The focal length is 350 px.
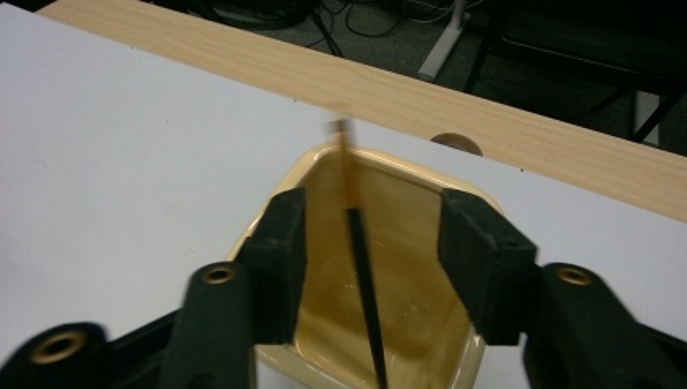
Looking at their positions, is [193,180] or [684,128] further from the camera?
[684,128]

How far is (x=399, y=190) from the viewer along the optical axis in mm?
144

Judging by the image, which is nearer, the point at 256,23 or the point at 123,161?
the point at 123,161

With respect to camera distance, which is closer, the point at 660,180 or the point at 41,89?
the point at 660,180

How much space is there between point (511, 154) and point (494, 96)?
1.152 metres

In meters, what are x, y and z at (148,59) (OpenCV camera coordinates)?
(-0.201, -0.139, 0.361)

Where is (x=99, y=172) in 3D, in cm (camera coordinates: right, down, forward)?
(-19.2, -1.7, 27.6)

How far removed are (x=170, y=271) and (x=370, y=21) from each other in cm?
165.3

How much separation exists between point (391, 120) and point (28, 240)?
0.985 feet

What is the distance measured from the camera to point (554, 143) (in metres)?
0.324

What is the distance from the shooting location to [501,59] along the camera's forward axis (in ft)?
4.762

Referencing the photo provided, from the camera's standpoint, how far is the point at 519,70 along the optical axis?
1422mm

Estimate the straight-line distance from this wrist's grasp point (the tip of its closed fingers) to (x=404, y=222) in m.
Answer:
0.050

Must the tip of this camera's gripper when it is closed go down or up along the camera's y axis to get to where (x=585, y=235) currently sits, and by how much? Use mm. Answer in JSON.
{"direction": "down", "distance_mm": 23}

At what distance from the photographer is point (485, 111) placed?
0.349 m

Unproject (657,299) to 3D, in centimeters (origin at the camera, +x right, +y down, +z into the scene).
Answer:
(19.4, 6.5, 21.7)

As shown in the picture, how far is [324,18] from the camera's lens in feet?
5.397

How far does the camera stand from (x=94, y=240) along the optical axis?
0.241 metres

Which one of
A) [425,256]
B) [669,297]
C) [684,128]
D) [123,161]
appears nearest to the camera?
[425,256]

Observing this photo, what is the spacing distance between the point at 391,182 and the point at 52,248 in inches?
9.47

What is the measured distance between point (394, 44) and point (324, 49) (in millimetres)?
305

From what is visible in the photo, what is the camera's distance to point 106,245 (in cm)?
23.9

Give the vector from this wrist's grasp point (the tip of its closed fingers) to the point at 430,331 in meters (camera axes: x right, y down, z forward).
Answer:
(0.039, 0.069, 0.080)

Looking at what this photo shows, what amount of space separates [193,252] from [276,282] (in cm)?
18.9

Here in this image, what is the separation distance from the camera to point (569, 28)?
801 millimetres

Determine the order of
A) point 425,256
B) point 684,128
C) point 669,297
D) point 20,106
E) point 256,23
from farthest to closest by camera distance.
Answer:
point 256,23
point 684,128
point 20,106
point 669,297
point 425,256

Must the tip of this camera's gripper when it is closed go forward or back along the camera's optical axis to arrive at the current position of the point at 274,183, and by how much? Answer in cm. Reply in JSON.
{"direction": "forward", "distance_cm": 15.6}
